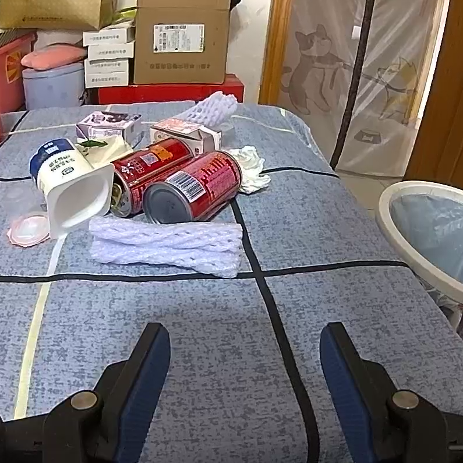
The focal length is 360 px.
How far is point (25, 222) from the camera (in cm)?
28.1
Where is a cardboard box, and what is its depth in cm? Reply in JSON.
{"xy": [182, 36], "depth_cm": 80.0}
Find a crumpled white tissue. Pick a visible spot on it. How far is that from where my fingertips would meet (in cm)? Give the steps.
Where the fingertips would meet: at (247, 329), depth: about 13.1 cm
Crumpled white tissue: at (252, 173), depth: about 34.9 cm
Forward = object depth - fingertip depth = 34.9 - 13.1 = 21.8 cm
Right of the fingertips: about 0.5 cm
Down from the fingertips: about -9.6 cm
Straight-line distance = sqrt(forward^2 + right^2 + down^2) = sqrt(21.8^2 + 0.5^2 + (-9.6)^2) = 23.8 cm
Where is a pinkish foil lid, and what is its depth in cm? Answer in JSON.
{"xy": [28, 230], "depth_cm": 27.3}
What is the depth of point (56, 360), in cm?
18.0
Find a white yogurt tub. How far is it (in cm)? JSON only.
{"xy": [74, 188], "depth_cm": 25.5}
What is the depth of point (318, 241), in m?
0.31
